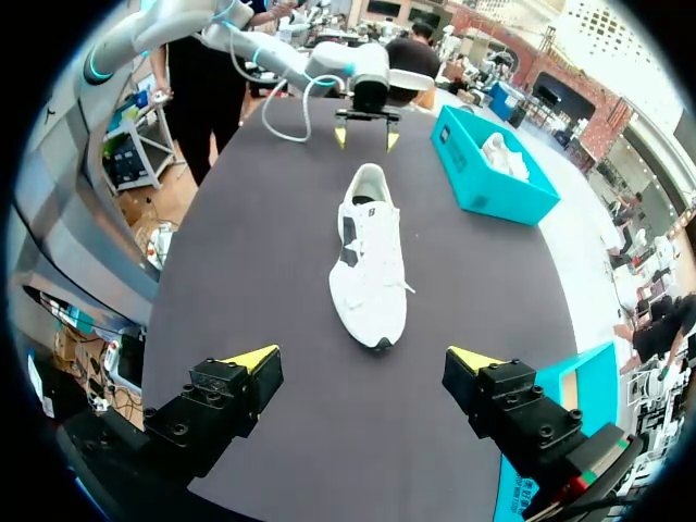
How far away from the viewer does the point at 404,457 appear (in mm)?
253

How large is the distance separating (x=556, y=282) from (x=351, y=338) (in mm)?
583

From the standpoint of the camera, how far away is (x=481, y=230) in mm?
500

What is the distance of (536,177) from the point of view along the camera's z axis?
52.5 cm

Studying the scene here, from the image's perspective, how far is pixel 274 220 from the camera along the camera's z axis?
0.413 metres

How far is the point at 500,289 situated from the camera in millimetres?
426

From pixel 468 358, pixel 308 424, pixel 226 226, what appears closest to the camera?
pixel 468 358

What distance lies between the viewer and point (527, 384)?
0.061 meters

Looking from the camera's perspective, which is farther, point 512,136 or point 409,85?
point 409,85

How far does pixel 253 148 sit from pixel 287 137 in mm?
101

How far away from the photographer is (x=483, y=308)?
1.305ft

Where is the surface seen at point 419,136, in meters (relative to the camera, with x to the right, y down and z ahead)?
(0.187, -0.445, 0.673)

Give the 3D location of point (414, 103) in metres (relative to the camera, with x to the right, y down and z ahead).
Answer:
(0.451, -1.456, 1.626)

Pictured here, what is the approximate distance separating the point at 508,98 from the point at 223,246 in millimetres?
5256

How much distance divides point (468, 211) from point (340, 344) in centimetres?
43.7

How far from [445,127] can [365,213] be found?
49.0 centimetres

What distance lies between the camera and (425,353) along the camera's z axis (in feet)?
1.117

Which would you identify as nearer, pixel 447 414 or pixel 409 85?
pixel 447 414

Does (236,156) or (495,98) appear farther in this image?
(495,98)

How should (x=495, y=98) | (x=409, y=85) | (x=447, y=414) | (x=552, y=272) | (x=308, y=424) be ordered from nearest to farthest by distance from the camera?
(x=308, y=424) → (x=447, y=414) → (x=552, y=272) → (x=409, y=85) → (x=495, y=98)

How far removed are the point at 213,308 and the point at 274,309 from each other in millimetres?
109

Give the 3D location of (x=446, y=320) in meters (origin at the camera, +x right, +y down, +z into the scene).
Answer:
(0.143, 0.093, 0.374)

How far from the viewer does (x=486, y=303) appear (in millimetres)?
404
